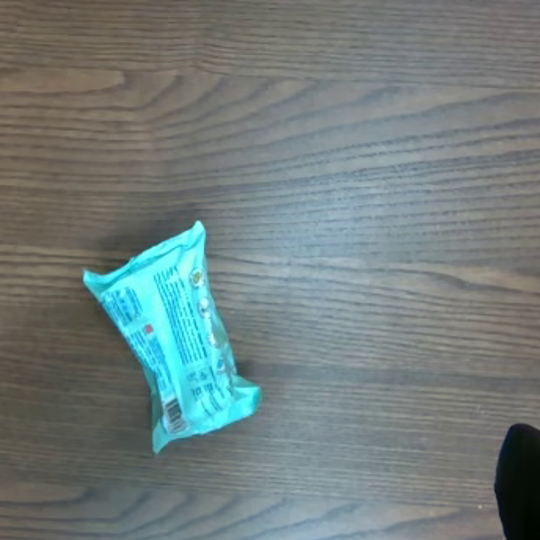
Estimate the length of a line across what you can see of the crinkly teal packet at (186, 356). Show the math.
Actual size ≈ 11.8 cm
Opposite edges: (143, 253), (216, 428)
Apparent size = √((216 − 143)² + (428 − 253)²) = 190 px
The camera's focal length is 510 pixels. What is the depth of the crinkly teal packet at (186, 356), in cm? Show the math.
Depth = focal length × actual size ÷ apparent size = 510 × 11.8 ÷ 190 = 31.7 cm
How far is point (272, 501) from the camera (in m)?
0.344
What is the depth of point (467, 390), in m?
0.342
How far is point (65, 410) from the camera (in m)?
0.347
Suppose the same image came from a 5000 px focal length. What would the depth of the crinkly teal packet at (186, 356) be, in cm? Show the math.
Depth = focal length × actual size ÷ apparent size = 5000 × 11.8 ÷ 190 = 310.5 cm
